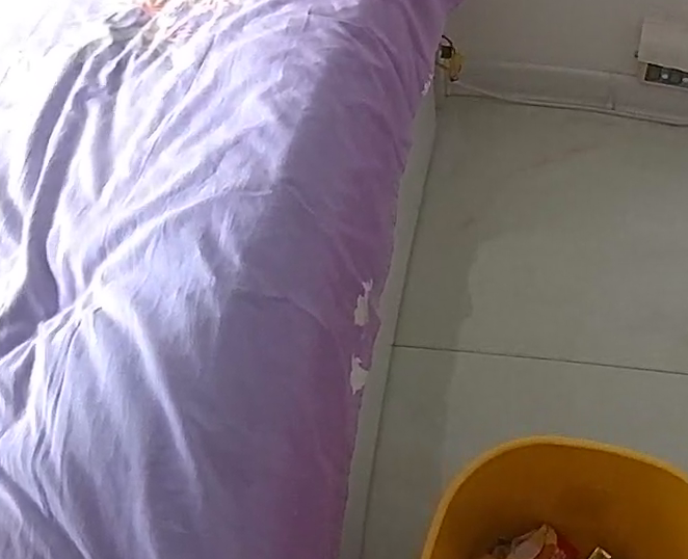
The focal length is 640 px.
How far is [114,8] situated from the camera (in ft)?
2.19

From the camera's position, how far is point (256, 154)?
0.44 meters

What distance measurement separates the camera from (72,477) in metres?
0.35

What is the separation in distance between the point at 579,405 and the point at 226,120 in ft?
1.91

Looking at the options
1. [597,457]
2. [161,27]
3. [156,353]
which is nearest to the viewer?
[156,353]

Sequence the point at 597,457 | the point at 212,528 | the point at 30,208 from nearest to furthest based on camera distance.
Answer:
the point at 212,528 → the point at 597,457 → the point at 30,208

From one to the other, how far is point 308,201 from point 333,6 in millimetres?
214

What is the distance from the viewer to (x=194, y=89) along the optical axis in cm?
51.0

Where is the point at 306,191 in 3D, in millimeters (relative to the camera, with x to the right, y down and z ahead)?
(-27, -59, 430)

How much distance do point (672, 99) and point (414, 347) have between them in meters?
0.65

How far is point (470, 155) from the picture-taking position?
1062 mm

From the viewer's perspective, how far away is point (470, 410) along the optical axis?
81.1 cm

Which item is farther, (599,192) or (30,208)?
(599,192)

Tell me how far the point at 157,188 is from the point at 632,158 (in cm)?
84.5

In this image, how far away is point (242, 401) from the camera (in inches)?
14.09

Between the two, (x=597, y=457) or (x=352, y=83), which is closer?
(x=597, y=457)

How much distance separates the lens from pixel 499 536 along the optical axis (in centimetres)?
55.4

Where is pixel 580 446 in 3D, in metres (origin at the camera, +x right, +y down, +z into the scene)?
(0.156, 0.108, 0.391)

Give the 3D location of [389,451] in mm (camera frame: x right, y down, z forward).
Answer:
(56, 221, 802)

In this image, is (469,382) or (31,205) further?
(469,382)

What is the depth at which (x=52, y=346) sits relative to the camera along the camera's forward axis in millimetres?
405

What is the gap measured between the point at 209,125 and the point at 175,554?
30.6 cm

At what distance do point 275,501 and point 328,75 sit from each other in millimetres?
312
